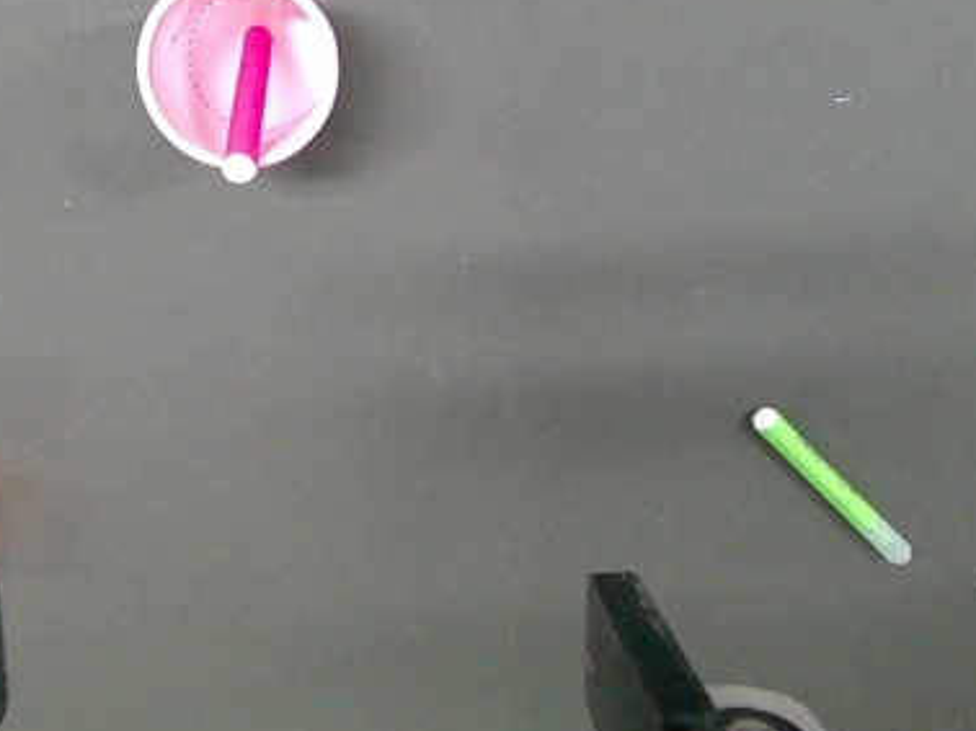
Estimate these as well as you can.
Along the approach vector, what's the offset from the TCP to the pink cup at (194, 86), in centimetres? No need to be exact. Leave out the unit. 39
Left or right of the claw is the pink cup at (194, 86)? left
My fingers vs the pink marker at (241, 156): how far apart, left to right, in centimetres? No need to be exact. left: 4
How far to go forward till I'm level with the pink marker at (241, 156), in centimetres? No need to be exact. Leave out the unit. 28
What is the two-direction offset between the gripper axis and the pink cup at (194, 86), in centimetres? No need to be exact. left: 8, up: 12
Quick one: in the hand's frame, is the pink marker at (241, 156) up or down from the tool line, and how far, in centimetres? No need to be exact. up: 9
